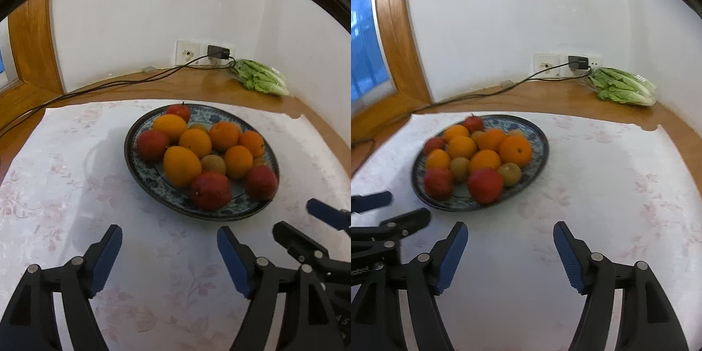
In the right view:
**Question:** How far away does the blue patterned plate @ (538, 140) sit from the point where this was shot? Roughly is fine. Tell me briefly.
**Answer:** The camera sees the blue patterned plate @ (538, 140) at a depth of 21 cm.

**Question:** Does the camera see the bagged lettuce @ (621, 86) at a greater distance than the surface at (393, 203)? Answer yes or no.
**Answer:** Yes.

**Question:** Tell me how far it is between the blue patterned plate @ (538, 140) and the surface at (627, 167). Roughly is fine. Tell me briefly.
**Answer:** distance from the blue patterned plate @ (538, 140) to the surface at (627, 167) is roughly 12 cm

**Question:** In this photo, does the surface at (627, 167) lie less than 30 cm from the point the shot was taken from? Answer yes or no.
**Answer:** Yes.

